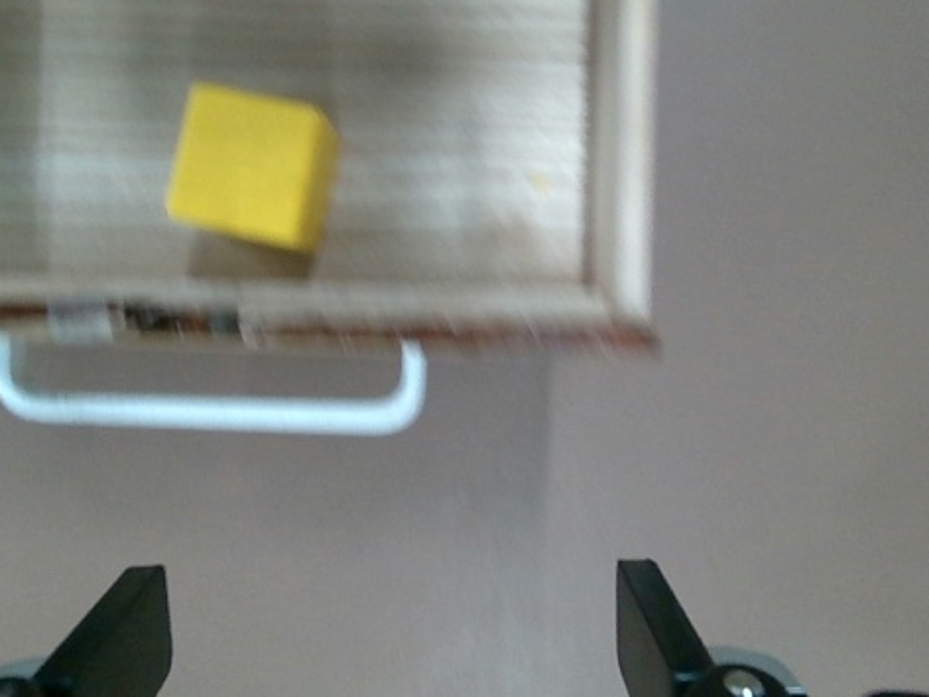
(1) Please estimate how far the handle lies ahead of the gripper tips along its pointing axis.
(A) 24 centimetres (B) 13 centimetres
Solution: B
(2) Where is the yellow block left-right relative to the gripper fingers, and how far?
(A) 5 centimetres right (B) 5 centimetres left
Solution: B
(3) Which way should you move, and how far in each direction, so you point directly at the handle? [cm] No need to be exact.
Solution: 1 centimetre left, 0 centimetres up.
(4) Tool tip moves 8 centimetres along its heading. Still short of the yellow block afterwards?
(A) Yes (B) No
Solution: A
(5) how about the yellow block, up or down from the gripper's centerline in the gripper cam?
(A) down (B) up
Solution: B
